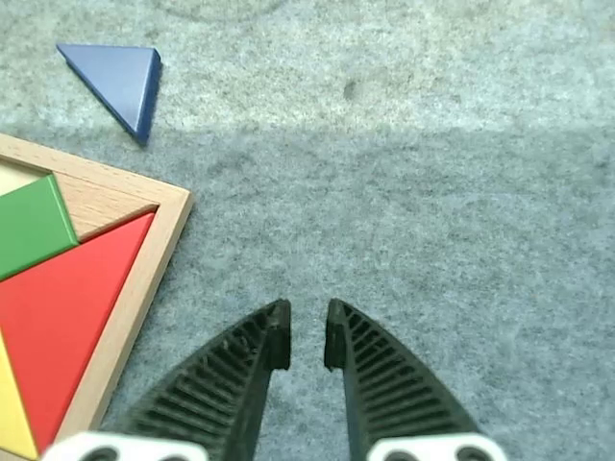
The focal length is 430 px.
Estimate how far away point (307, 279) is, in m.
0.177
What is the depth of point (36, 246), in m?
0.170
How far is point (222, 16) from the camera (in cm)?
21.9
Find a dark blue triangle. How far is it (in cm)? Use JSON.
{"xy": [120, 74], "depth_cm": 19.7}
